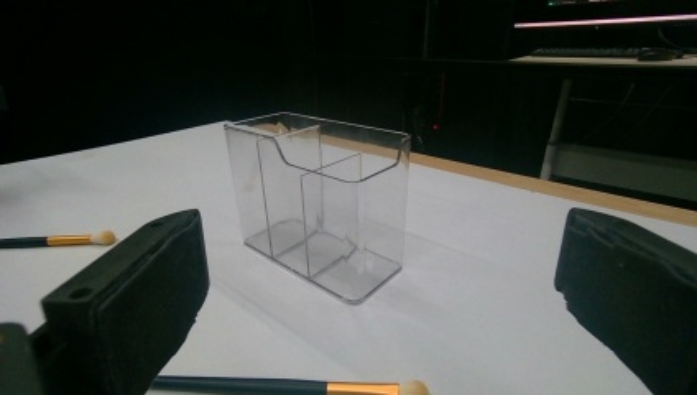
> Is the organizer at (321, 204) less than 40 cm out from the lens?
Yes
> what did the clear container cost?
Can't tell from a photo.
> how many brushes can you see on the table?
I can see two brushes.
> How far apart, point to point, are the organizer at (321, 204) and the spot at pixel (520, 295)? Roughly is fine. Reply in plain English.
Close to 15 cm.
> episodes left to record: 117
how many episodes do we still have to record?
There are 117 episodes left to record.
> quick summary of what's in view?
A clear divided container stands on a white table with dark-handled brushes lying near it, seen between black gripper fingers.
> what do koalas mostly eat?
Koalas mostly eat eucalyptus leaves.
